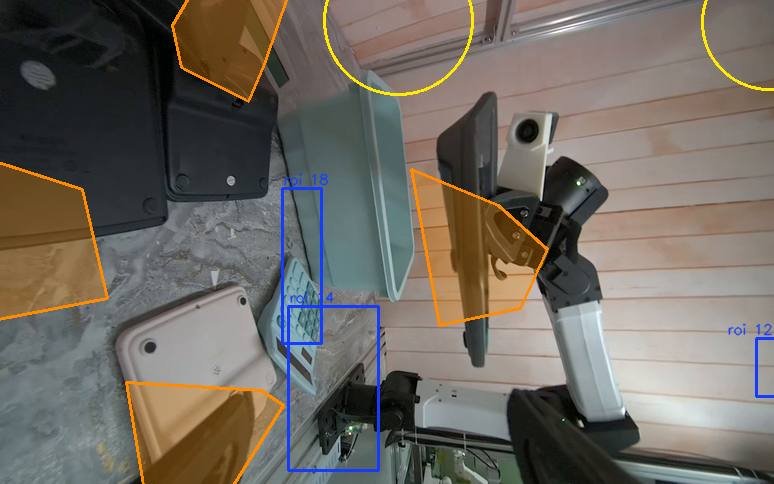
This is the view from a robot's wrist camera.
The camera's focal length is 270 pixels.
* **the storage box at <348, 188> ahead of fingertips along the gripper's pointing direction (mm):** 289
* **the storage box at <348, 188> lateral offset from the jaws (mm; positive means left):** 42
